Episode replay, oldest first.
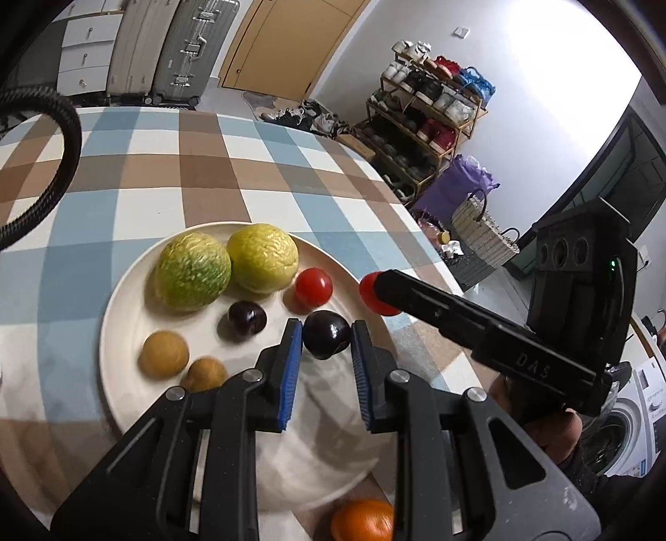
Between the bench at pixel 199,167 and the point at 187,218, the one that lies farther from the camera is the bench at pixel 199,167.
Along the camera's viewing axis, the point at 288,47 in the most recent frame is 168.2 cm out.
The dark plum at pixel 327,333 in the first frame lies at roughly 12.0 cm from the camera.
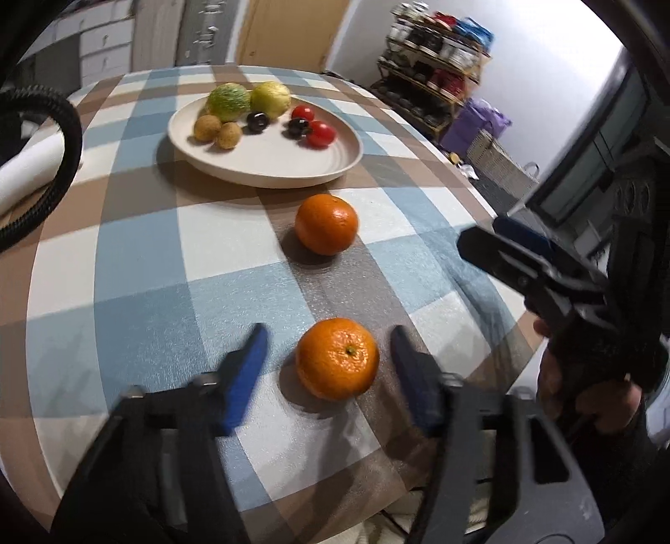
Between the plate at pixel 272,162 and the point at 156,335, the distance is 17.9 cm.
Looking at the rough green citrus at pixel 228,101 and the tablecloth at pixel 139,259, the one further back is the rough green citrus.
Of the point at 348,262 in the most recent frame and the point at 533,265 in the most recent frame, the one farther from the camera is the point at 348,262 in the most recent frame.
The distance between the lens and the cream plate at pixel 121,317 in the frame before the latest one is 10.8 cm.
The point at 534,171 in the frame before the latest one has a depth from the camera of 110.0 cm.
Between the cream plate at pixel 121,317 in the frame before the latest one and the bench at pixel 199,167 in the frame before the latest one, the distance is 19.8 cm.
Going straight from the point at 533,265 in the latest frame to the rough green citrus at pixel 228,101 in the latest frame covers 29.1 cm.
